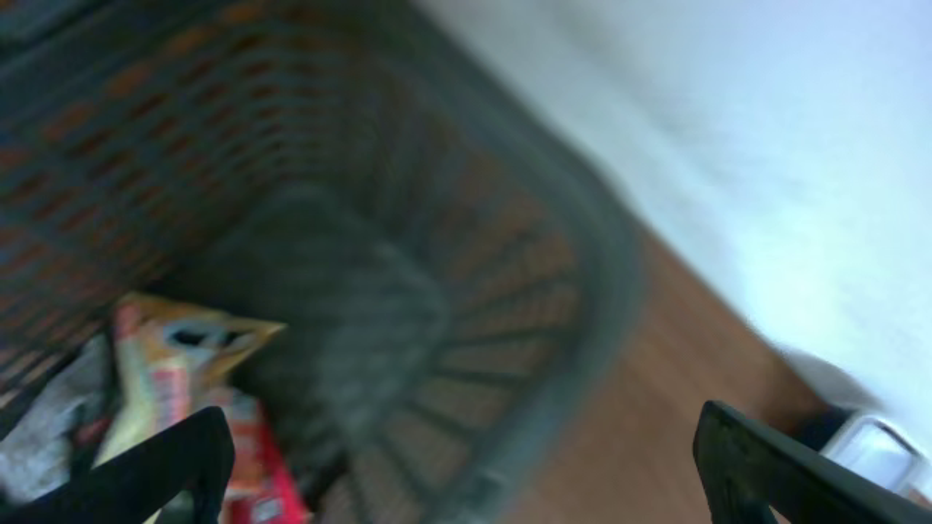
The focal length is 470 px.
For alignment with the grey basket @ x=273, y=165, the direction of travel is left.
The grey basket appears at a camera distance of 44 cm.
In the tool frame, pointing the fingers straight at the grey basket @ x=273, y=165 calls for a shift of 18 cm to the left and 4 cm down.
